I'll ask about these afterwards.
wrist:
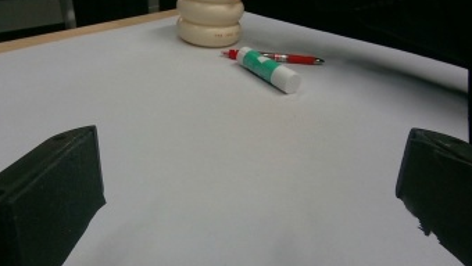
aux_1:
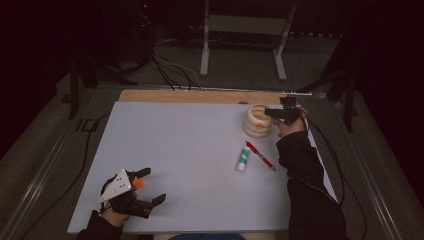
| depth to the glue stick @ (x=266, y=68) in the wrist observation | 0.363 m |
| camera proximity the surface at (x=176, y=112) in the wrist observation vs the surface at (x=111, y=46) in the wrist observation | the surface at (x=176, y=112) in the wrist observation |
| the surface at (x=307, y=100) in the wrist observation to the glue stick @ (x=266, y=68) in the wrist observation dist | 0.061 m |
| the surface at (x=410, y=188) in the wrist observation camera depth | 0.087 m |
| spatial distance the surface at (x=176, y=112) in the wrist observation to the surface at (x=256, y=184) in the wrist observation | 0.116 m |
